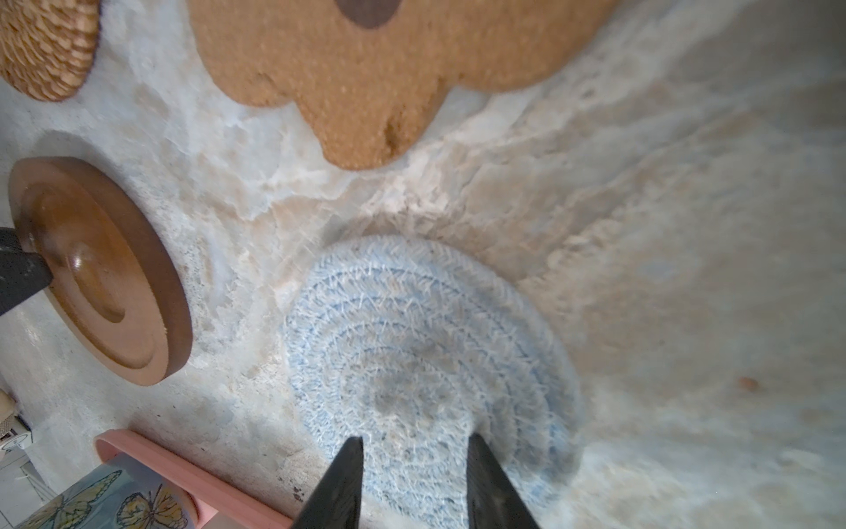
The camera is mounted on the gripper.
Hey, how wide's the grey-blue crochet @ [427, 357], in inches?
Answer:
3.9 in
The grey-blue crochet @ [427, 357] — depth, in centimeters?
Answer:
8.9 cm
